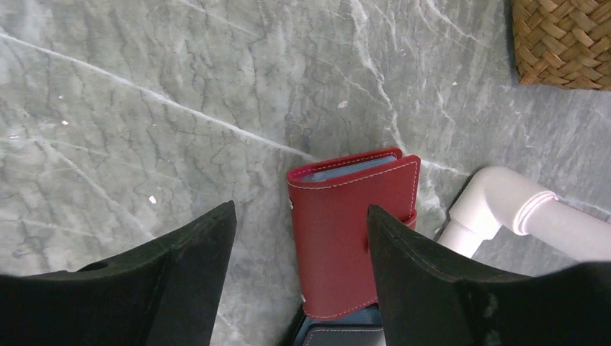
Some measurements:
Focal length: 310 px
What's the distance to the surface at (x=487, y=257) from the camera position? 11.5 inches
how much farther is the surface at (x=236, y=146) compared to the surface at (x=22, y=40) 1.8 inches
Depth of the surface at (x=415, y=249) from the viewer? 3.5 inches
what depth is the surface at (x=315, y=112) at 6.5 inches
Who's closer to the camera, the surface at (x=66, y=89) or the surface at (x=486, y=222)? the surface at (x=66, y=89)
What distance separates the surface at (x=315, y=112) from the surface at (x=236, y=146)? 1.7 inches
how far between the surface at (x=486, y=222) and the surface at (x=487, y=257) 4.1 inches
